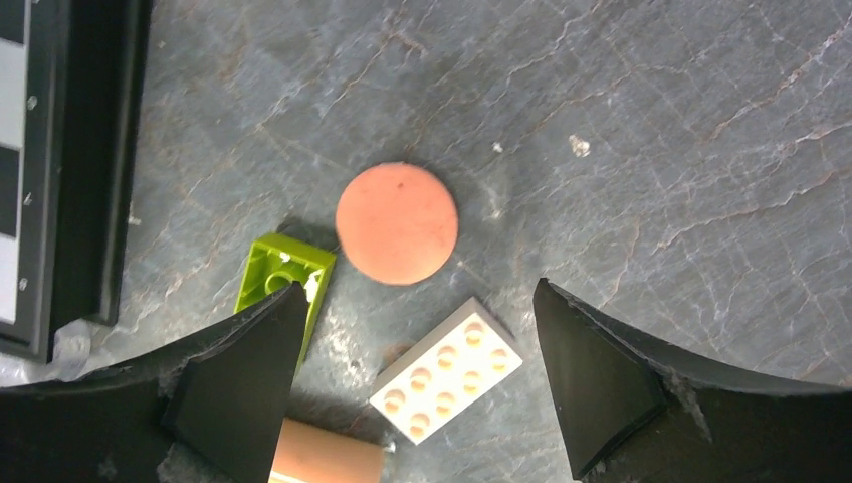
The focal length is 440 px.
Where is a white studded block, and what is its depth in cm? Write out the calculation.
Location: (462, 357)
Opposite edges: (390, 420), (500, 327)
Size in pixels = √((500 − 390)² + (420 − 327)²) = 144 px
Real size ≈ 6.5 cm
Distance = focal length × real size / size in pixels = 440 × 6.5 / 144 = 19.9 cm
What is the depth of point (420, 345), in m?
0.200
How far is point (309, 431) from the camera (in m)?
0.208
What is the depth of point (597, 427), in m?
0.096
